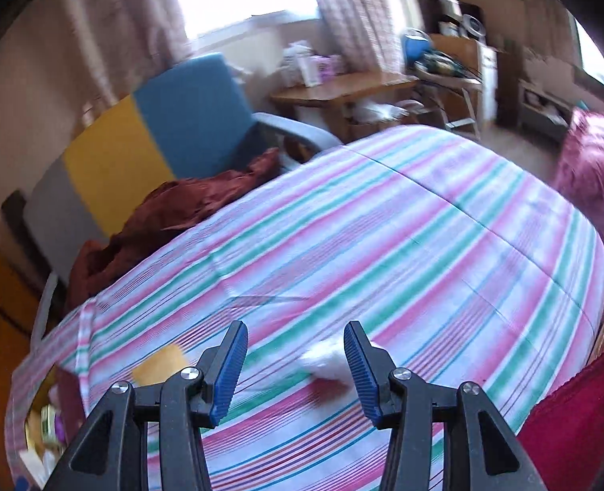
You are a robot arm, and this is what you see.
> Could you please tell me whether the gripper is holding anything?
No, the gripper's jaws are open and don't appear to be holding anything.
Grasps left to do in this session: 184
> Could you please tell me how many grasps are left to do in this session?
184 grasps
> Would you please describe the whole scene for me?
A two-jawed black and blue gripper is over a table covered with a striped cloth, on which there are a crumpled white object and a flat yellowish one. A chair with blue, yellow and grey panels stands beside it with a dark red cloth draped on it. In the background there are curtained windows and a brown table with various items on it.
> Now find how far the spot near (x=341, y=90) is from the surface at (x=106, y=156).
approx. 91 cm
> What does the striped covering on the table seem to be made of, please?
Fabric or a similar flexible sheet
